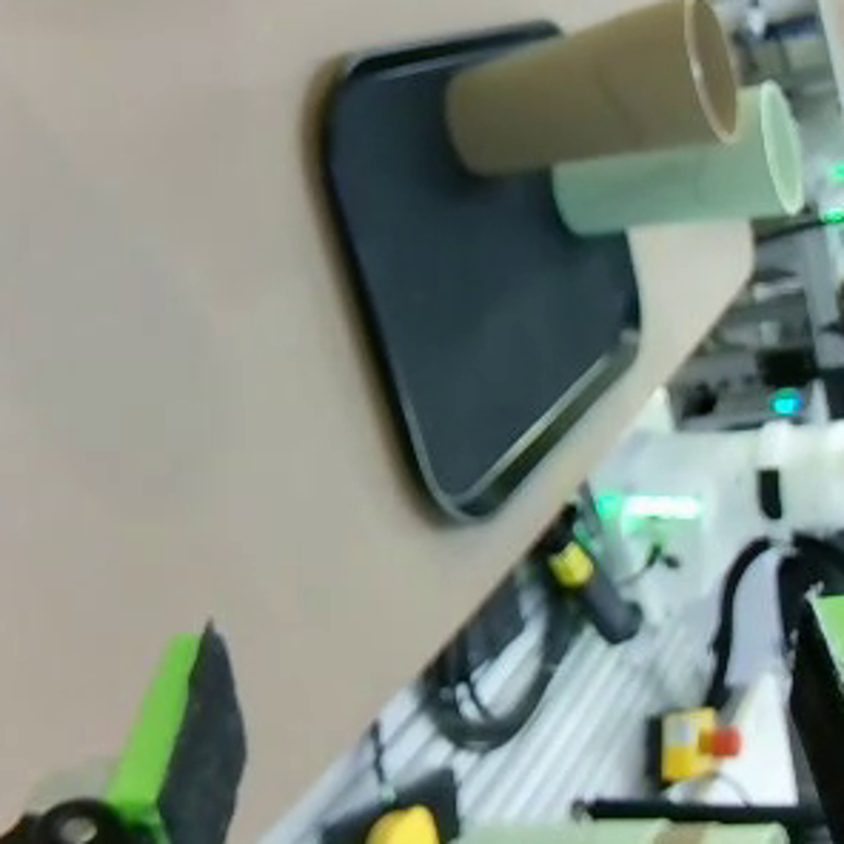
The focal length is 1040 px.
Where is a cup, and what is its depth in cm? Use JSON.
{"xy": [645, 81], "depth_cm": 53.2}
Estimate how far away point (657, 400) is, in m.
1.19
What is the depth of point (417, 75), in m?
0.59
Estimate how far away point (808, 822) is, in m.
0.69
